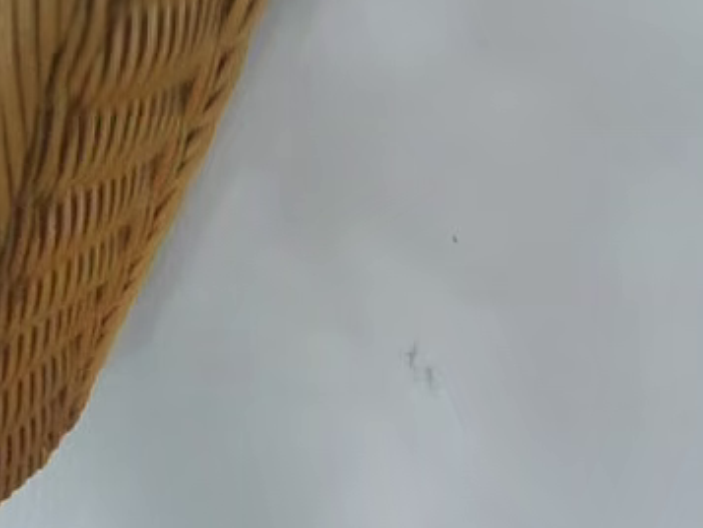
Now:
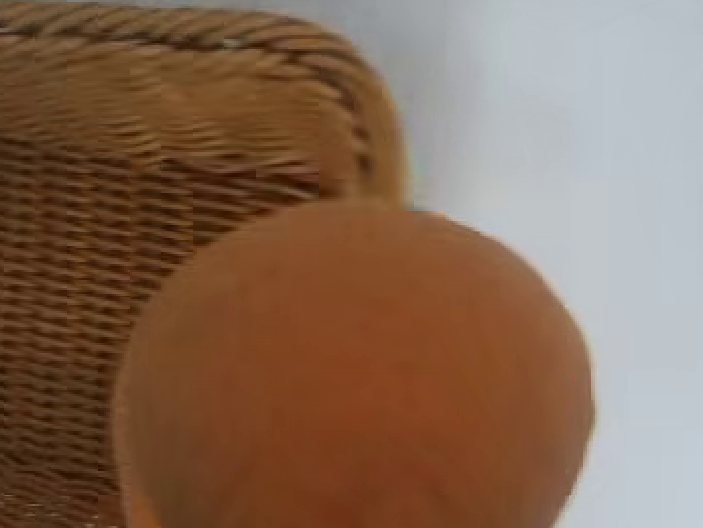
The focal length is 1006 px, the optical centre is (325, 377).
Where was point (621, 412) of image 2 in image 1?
out of view
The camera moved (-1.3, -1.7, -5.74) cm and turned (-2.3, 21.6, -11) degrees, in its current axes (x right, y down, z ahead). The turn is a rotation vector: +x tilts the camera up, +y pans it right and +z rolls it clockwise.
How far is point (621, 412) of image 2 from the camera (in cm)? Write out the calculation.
Same point in image 1: out of view, so can't triangulate
Estimated depth ≈ 31.2 cm
